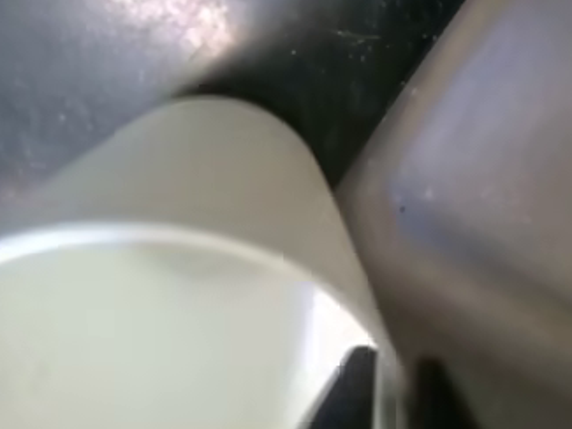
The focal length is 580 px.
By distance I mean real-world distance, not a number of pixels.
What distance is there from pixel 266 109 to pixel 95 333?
0.224 feet

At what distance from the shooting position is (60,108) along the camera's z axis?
170mm

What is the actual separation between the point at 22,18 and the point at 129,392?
0.098 metres

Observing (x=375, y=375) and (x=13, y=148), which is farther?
(x=13, y=148)

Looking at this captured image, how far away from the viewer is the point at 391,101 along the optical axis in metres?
0.151

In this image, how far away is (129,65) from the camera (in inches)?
6.28

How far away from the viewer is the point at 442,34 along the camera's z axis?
0.139 metres

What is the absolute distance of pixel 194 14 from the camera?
0.488 feet

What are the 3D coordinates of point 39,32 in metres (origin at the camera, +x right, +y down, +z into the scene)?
(-0.062, -0.047, 0.160)

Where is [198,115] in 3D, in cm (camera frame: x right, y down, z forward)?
(-2.0, -2.4, 14.1)

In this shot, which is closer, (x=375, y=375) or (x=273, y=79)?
(x=375, y=375)

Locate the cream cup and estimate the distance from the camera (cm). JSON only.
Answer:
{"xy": [134, 319], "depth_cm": 13.9}

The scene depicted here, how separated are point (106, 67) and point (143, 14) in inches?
0.74

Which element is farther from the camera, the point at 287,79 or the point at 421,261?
the point at 421,261

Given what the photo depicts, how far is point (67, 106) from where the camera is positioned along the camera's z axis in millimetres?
169

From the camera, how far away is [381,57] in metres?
0.145

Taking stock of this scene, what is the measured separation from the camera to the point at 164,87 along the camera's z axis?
161mm

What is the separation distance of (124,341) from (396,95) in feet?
0.289
